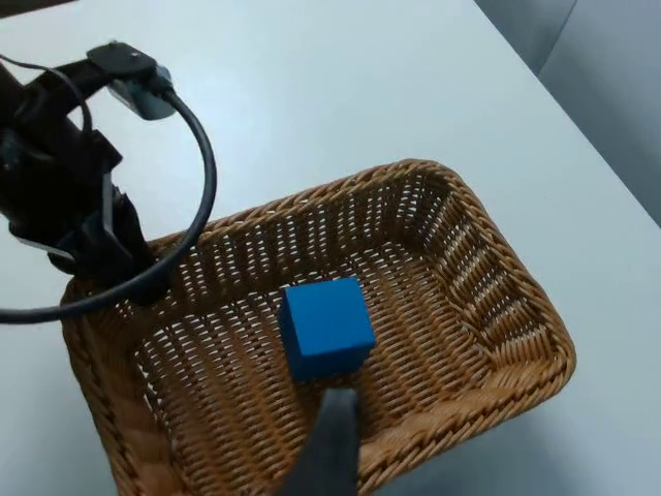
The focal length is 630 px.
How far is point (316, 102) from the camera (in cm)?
62.8
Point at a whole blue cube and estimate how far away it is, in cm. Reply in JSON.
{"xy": [326, 333], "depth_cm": 44.2}
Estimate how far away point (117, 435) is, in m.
0.38
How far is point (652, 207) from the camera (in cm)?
65.8
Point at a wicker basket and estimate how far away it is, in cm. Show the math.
Location: (198, 408)
Opposite edges: (98, 429), (524, 269)
Span in the image = sqrt((524 - 98)^2 + (429 - 269)^2) = 455 px
True span ≈ 31.6 cm
Depth = focal length * true span / span in the image = 630 * 31.6 / 455 = 43.8 cm
